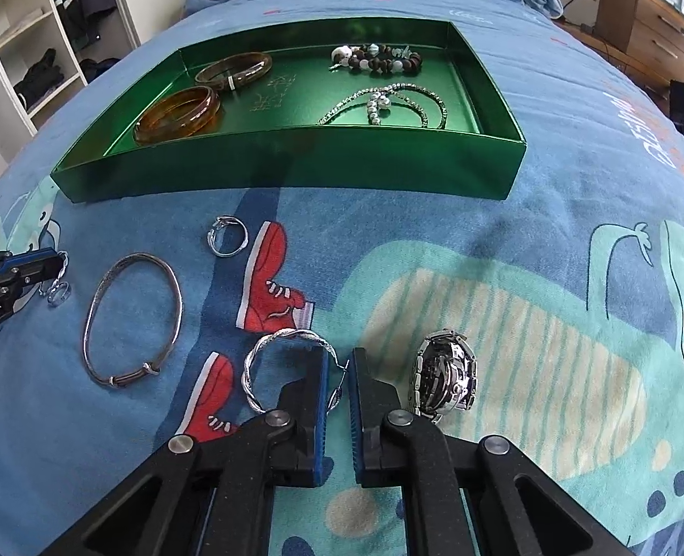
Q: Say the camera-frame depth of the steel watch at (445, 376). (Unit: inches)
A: 3.7in
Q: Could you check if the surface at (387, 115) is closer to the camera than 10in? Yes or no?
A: yes
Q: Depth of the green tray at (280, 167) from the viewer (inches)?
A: 5.4in
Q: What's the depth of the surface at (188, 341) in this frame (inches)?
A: 4.5in
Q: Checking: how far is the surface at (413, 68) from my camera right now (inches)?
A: 8.1in
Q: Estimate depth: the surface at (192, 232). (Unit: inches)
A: 5.5in
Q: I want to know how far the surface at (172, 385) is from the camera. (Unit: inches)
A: 4.2in
